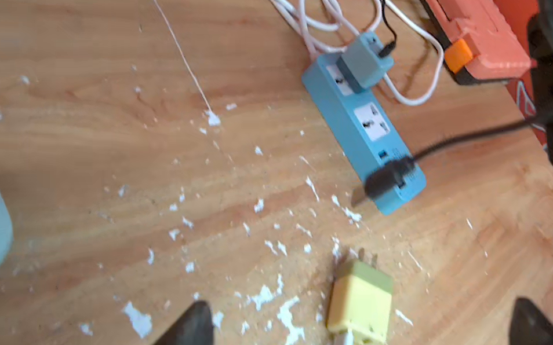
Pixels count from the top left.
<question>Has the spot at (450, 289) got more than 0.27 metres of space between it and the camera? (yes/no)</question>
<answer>yes</answer>
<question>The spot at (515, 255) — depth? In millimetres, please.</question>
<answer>~436 millimetres</answer>
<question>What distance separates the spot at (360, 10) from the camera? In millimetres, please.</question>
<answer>~502 millimetres</answer>
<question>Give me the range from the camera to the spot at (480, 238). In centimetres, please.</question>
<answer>~42.0 centimetres</answer>
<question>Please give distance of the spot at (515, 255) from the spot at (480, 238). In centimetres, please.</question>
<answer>~6.0 centimetres</answer>
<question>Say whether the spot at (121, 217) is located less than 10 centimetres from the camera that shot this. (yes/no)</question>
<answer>no</answer>
